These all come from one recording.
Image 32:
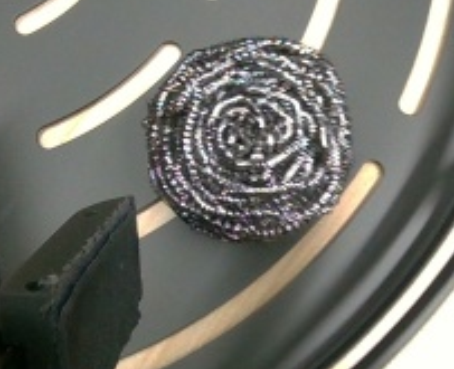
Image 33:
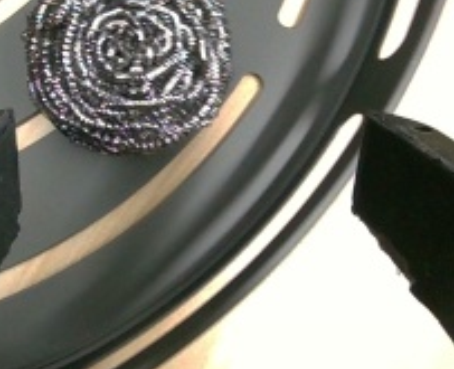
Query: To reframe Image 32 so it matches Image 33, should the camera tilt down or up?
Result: down
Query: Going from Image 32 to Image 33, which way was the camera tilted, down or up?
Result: down
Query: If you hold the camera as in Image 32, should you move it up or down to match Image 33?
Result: down
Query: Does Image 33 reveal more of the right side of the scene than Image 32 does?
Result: yes
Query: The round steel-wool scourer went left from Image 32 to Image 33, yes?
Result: yes
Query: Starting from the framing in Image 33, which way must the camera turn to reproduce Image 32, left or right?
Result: left
